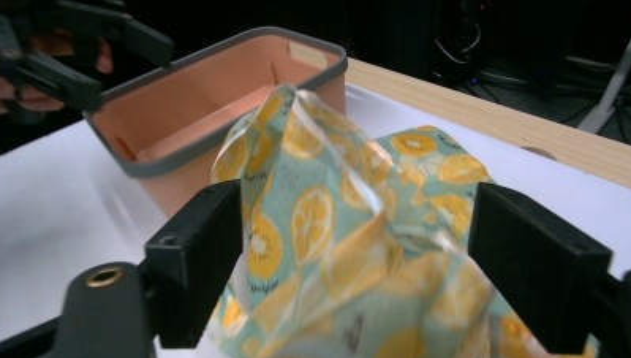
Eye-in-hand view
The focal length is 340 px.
The z-distance from the camera to pixel 623,148 is thirty-five centimetres.
Measured in 3D, the distance from pixel 70,140 to pixel 358,91 is forty-four centimetres.
Compared with pixel 554,235, pixel 244,81 is farther from the lens by forty-four centimetres.
Of pixel 498,328 and pixel 358,91, the lower depth value goes to pixel 498,328.
